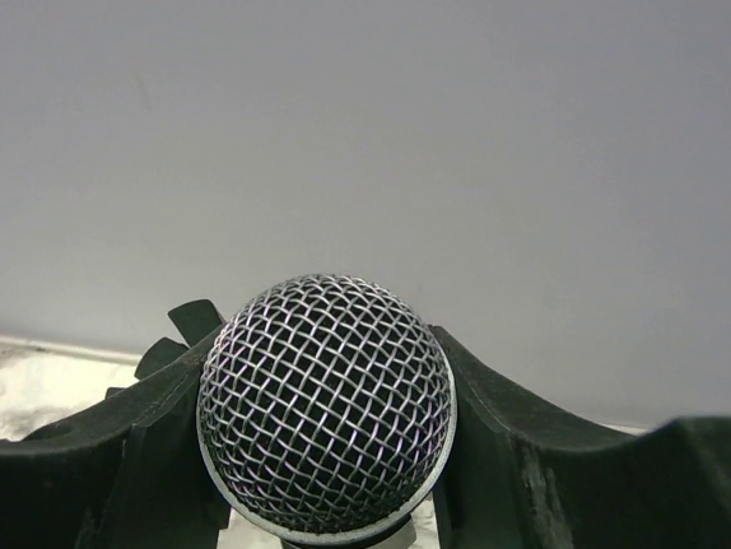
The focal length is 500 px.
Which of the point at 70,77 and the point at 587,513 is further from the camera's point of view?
the point at 70,77

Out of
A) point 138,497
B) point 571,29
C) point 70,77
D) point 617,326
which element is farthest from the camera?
point 617,326

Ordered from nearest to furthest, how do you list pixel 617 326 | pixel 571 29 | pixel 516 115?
pixel 571 29, pixel 516 115, pixel 617 326

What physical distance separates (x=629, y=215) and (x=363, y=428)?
10.04 inches

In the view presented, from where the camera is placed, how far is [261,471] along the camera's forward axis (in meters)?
0.077

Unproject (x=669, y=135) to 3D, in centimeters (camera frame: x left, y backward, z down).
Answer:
(-14.3, -23.5, -6.5)

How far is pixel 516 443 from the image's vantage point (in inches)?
2.42

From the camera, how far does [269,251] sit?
0.360 meters

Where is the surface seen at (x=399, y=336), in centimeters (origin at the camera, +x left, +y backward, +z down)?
(-0.6, -8.5, 1.1)

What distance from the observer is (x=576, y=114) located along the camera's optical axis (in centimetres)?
23.5

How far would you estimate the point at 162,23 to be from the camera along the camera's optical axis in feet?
0.769

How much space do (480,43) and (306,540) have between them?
0.677ft

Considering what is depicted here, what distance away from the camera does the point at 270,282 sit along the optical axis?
391 mm

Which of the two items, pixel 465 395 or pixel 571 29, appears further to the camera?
pixel 571 29

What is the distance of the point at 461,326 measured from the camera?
39.1 centimetres

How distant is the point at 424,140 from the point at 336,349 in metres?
0.201

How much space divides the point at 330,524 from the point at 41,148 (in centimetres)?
33.8

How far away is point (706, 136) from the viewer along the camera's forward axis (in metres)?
0.232

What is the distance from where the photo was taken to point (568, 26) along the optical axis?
0.669ft

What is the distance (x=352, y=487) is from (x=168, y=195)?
29.7 centimetres

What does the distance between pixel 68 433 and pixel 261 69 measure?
21.6 centimetres

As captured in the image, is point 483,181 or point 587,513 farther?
point 483,181

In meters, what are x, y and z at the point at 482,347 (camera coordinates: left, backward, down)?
(-0.094, -0.409, 0.059)
